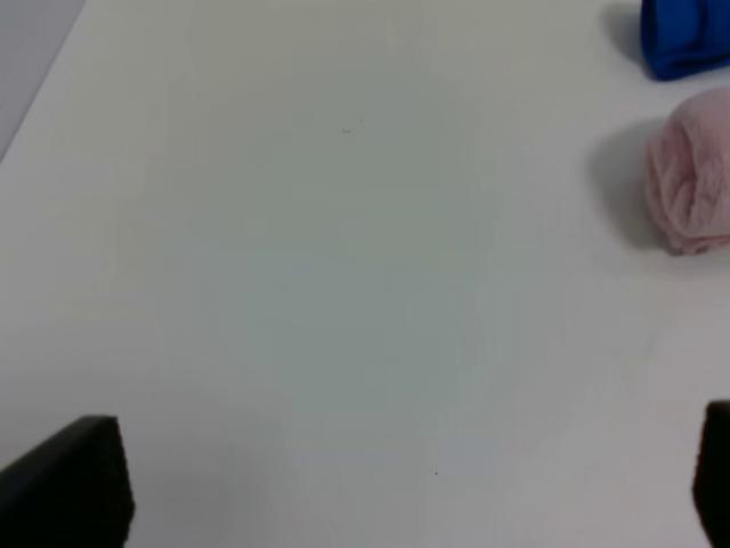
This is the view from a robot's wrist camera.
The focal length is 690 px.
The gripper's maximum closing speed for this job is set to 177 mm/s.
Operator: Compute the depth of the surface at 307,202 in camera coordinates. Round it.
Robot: 46 centimeters
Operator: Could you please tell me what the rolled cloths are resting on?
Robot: A white, table-like surface
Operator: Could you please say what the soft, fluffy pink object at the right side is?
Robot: A rolled-up towel or cloth
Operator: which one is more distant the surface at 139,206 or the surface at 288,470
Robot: The surface at 139,206
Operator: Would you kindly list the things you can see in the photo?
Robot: Pink rolled cloth, blue rolled cloth, white surface, black gripper fingers
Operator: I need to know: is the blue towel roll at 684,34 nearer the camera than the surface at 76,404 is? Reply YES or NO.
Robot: NO
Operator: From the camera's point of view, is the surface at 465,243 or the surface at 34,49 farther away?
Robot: The surface at 34,49
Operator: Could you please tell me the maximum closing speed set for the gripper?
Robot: 177 mm/s
